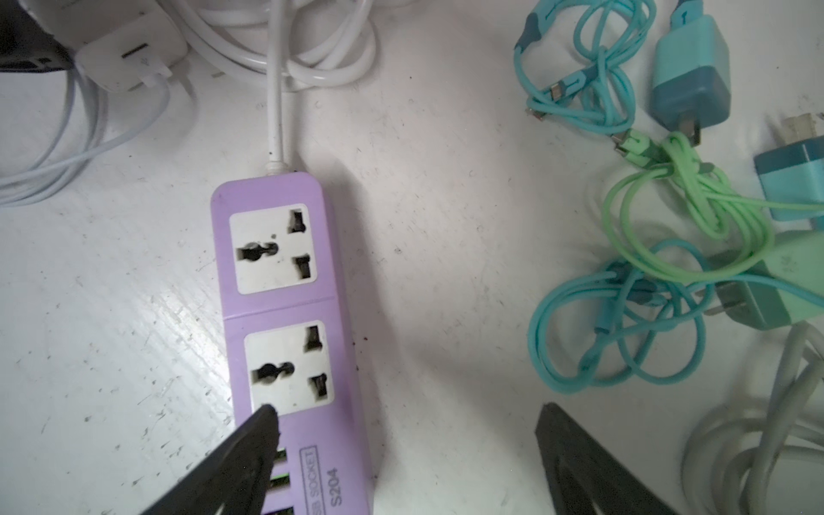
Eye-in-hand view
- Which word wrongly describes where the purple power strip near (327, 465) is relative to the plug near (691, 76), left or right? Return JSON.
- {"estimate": "right"}
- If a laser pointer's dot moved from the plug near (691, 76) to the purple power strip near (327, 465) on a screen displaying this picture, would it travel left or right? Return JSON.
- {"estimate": "left"}
